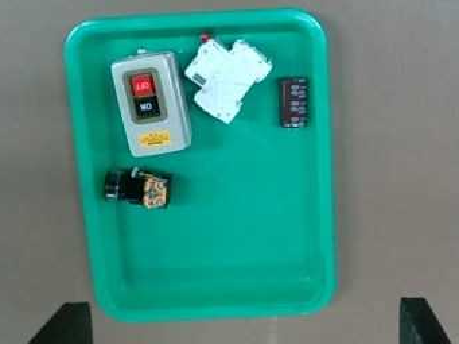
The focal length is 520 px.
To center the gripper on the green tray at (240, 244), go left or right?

left

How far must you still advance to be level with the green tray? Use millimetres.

418

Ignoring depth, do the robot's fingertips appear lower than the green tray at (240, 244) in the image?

yes

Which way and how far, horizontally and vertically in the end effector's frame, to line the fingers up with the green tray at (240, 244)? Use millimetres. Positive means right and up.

[-37, -125]

